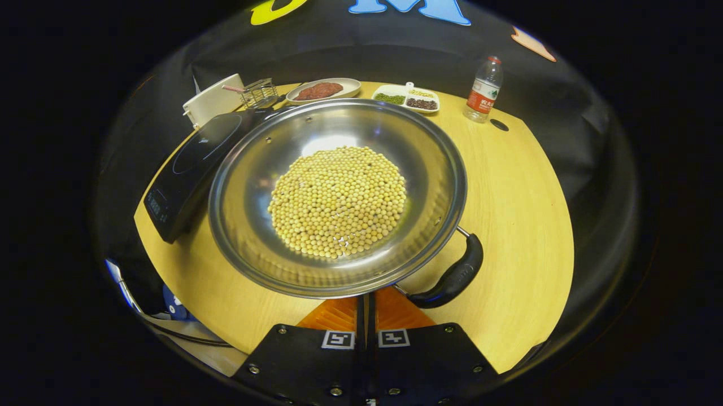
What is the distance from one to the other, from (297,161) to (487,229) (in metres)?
0.272

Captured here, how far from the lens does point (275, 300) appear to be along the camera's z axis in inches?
6.15

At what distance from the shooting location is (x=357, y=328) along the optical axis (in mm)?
74

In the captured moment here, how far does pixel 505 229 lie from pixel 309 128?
0.314 meters

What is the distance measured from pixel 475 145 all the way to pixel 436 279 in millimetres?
287

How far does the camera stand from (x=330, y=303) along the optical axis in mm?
99

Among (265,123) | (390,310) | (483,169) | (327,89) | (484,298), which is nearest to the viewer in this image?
(390,310)

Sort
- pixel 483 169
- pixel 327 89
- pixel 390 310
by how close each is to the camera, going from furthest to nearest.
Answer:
pixel 327 89 → pixel 483 169 → pixel 390 310

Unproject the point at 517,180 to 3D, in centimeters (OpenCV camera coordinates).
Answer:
(27.8, -5.6, 23.5)

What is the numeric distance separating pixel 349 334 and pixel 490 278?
7.34 inches

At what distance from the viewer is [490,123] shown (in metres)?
0.331

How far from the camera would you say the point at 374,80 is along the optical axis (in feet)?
1.501

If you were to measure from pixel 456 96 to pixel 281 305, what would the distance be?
0.689 meters

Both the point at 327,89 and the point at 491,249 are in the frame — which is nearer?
the point at 491,249

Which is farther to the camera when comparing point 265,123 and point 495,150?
point 495,150

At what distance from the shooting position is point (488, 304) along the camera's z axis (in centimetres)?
14.4

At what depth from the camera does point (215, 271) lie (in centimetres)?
17.1

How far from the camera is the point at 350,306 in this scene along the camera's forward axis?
0.098 metres

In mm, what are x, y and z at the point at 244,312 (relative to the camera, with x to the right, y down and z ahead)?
(-139, 140, 145)

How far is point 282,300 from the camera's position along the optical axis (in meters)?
0.156

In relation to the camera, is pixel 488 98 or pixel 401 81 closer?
pixel 488 98

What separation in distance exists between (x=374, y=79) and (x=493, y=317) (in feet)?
2.315

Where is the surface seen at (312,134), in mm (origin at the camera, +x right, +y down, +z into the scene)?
(-70, -115, 226)
